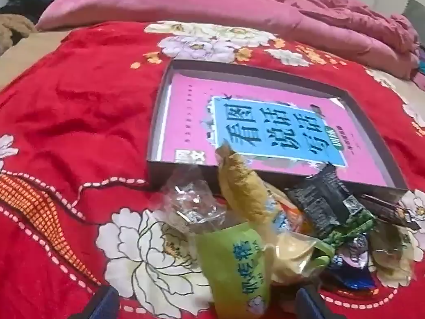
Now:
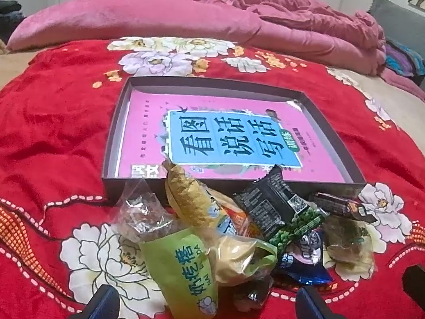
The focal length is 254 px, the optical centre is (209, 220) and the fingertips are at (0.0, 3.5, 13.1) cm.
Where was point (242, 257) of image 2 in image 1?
[301, 257]
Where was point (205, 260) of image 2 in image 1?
[261, 257]
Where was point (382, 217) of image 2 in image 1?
[420, 224]
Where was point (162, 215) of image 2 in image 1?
[213, 205]
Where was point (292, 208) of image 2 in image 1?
[347, 209]
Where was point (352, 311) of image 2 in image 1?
[389, 318]
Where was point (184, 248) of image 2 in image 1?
[242, 243]
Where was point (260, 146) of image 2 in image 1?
[307, 142]
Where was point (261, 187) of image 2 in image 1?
[316, 185]
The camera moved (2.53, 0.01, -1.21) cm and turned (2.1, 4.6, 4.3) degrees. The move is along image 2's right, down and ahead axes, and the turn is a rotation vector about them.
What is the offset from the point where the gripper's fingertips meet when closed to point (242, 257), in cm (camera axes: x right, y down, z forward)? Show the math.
Same point in image 1: (301, 257)
Lens distortion: too large to triangulate
Depth by eye ≈ 16.6 cm
Right of the camera = (x - centre x) · depth / focal length = (242 - 209) · 16.6 / 254 = 2.2 cm
Down from the camera = (y - centre y) · depth / focal length = (257 - 220) · 16.6 / 254 = 2.4 cm
Offset = (right, down, depth) - fingertips = (2.2, 2.4, 16.6) - (0.0, 3.5, 13.1) = (2.2, -1.1, 3.5) cm
Between the fingers? no
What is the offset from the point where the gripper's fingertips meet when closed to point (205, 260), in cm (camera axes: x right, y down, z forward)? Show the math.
Same point in image 1: (261, 257)
Lens distortion: small
Corrected for the turn = (261, 257) rotated by (-2.1, -4.6, -4.3) degrees = (243, 263)
Disparity in x = 243 - 205 = 38 px
Pixels from centre = 243 - 209 = 34 px
Depth = (focal length · move right - pixels from centre · move ahead) / disparity = (254 · 2.53 - 34 · (-1.21)) / 38 = (642.62 - (-41.14)) / 38 = 683.76 / 38 = 18.0 cm
Right of the camera = (x - centre x) · depth / focal length = (205 - 209) · 18.0 / 254 = -0.3 cm
Down from the camera = (y - centre y) · depth / focal length = (260 - 220) · 18.0 / 254 = 2.8 cm
Offset = (right, down, depth) - fingertips = (-0.3, 2.8, 18.0) - (0.0, 3.5, 13.1) = (-0.3, -0.7, 4.9) cm
Between the fingers? no
